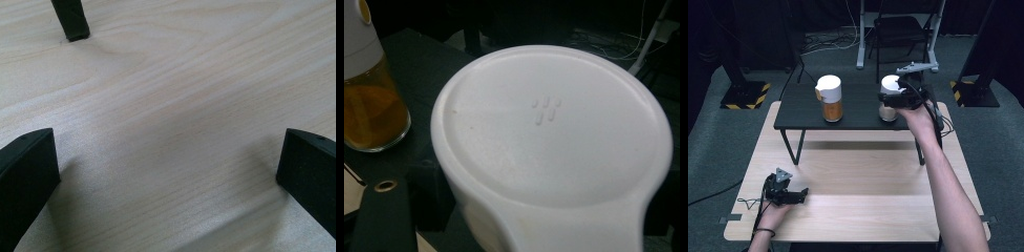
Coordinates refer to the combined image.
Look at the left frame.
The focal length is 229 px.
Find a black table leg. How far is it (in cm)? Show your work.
Position in the image: (70, 19)
Edges: (59, 22), (84, 15)
Size in pixels = √((84 − 59)² + (22 − 15)²) = 26 px
Real size ≈ 1.4 cm
Distance from the camera = focal length × real size / size in pixels = 229 × 1.4 / 26 = 12.3 cm
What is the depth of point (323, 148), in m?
0.07
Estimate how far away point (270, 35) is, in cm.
14.2
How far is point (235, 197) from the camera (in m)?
0.10
